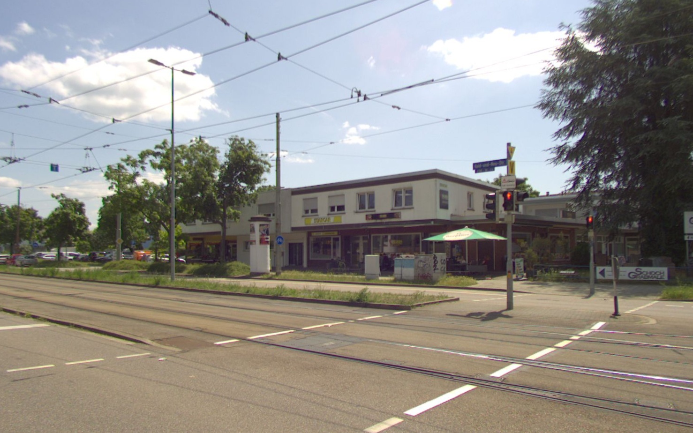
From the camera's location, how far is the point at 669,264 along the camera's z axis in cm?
2341

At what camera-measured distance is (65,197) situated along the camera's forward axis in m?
60.8

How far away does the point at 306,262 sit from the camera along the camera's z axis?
137 feet

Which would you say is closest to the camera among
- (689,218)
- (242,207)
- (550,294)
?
(550,294)

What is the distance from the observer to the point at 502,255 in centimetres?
3250

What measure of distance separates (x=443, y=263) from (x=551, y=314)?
13.3 meters

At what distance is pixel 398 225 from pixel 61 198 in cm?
4961

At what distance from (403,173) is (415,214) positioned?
10.1ft

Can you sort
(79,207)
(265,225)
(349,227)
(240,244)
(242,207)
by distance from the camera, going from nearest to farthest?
(265,225) < (349,227) < (242,207) < (240,244) < (79,207)

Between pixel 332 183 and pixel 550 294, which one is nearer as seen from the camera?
pixel 550 294

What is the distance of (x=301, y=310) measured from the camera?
1256 cm

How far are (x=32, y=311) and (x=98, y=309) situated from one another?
157 cm

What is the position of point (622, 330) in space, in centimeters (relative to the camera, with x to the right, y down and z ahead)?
(541, 218, 933)

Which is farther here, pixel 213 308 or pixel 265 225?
pixel 265 225

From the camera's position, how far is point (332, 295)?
15.0m

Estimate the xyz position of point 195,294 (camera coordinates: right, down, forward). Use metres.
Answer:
(-5.91, 2.94, 17.90)

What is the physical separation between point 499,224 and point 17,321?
93.2 feet

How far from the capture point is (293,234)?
42.7m

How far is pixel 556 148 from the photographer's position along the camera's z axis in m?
31.5

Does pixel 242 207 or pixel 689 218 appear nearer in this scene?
pixel 689 218

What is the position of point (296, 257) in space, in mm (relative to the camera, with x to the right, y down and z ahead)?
(-4686, 3675, 42964)

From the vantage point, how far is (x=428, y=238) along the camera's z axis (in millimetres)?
34399

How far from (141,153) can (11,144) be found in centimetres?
2096
